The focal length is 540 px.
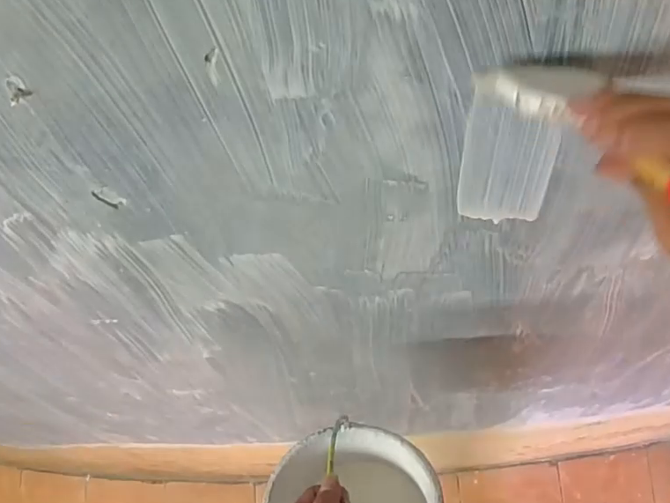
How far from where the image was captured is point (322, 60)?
0.31m

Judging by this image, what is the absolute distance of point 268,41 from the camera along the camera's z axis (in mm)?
301

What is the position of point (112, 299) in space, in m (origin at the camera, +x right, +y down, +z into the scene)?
(-0.243, 0.050, 0.558)

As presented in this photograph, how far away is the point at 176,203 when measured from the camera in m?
0.43

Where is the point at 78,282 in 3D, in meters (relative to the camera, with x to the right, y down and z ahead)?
(-0.270, 0.030, 0.525)

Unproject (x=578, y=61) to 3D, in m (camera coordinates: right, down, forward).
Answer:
(0.153, -0.123, 0.305)

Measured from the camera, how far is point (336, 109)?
0.35 m

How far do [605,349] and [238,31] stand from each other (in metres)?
0.67

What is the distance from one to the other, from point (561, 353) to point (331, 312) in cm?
36.4

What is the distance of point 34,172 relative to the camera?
14.88 inches

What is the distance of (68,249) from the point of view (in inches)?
18.60

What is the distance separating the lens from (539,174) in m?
0.40

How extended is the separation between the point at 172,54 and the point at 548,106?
8.54 inches

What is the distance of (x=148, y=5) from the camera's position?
273mm

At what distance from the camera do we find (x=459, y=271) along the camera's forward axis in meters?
0.53
